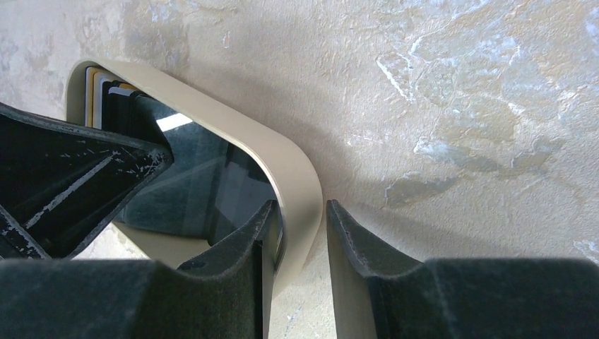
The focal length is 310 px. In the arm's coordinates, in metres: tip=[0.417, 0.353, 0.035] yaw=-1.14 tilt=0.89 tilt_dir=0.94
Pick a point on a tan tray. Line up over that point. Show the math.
Tan tray: pixel (285, 165)
Going straight down, the gripper lands at: (321, 197)
Error right in the picture ≈ -0.002 m
Error up in the picture ≈ 0.021 m
Picture right, in the arm's axes = (cos(yaw), sin(yaw)) = (cos(-1.14), sin(-1.14)) = (0.418, -0.909)
Picture up, in the arm's axes = (-sin(yaw), cos(yaw)) = (0.909, 0.418)
Move = error right · picture right + error up · picture up = -0.002 · (0.418, -0.909) + 0.021 · (0.909, 0.418) = (0.018, 0.011) m
New position = tip + move = (0.417, 0.353) + (0.018, 0.011) = (0.435, 0.364) m
Distance to move = √(0.018² + 0.011²) = 0.021 m
Lined up before the move (within 0.02 m)? 0.021 ≥ 0.02, so no
